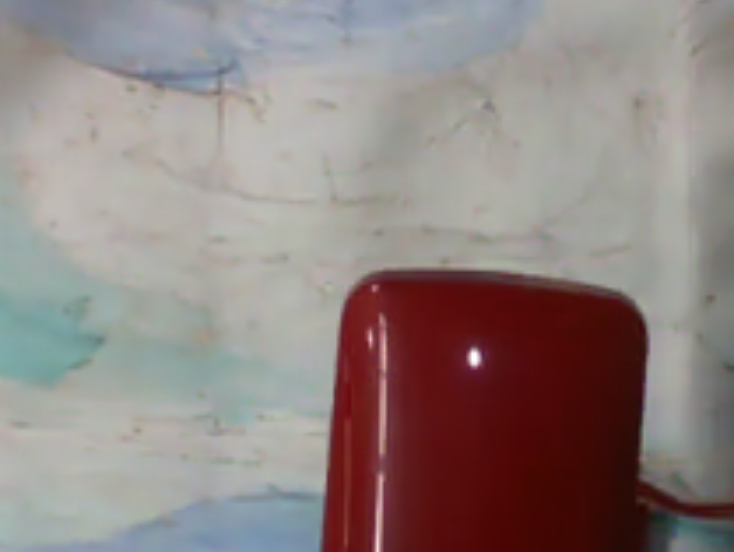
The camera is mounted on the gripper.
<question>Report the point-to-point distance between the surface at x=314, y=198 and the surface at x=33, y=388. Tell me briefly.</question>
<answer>Looks like 7.7 cm.</answer>
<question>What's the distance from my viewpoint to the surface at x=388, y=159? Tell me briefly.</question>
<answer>Maybe 34.4 cm.</answer>
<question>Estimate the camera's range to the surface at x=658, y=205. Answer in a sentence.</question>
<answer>The depth is 33.7 cm.</answer>
